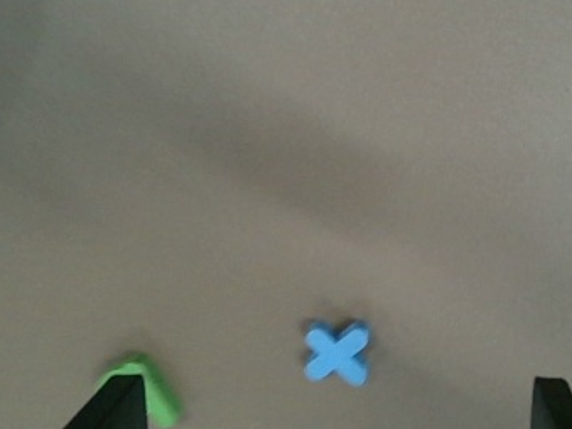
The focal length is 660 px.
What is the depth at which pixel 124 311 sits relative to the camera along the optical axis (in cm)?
28.4

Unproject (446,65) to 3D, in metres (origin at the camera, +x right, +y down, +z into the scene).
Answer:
(0.059, -0.055, 0.233)

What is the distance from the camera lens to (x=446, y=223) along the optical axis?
0.820 ft

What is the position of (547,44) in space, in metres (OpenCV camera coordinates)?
(0.095, -0.062, 0.224)

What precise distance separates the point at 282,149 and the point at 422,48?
65 mm

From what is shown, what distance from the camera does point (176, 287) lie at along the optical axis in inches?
10.90

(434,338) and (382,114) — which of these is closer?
(382,114)

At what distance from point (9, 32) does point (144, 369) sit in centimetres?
14.2

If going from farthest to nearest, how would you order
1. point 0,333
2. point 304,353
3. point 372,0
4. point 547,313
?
point 0,333
point 304,353
point 547,313
point 372,0

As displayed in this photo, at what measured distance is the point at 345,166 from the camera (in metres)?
0.250

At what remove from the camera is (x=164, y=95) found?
0.835ft

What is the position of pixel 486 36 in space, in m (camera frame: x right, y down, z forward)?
(0.073, -0.065, 0.227)

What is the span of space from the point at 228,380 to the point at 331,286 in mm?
61

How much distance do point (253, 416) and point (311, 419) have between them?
24 mm

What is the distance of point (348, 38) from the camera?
23.7 cm

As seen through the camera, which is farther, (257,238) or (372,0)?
(257,238)

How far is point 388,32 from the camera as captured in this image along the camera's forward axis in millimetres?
233

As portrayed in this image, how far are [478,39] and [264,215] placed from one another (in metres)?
0.106

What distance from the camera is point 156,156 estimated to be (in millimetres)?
262

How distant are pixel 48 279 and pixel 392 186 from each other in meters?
0.146

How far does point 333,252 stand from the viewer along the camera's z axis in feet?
0.857

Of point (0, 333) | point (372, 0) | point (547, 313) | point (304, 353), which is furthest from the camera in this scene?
point (0, 333)

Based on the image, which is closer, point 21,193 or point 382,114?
point 382,114
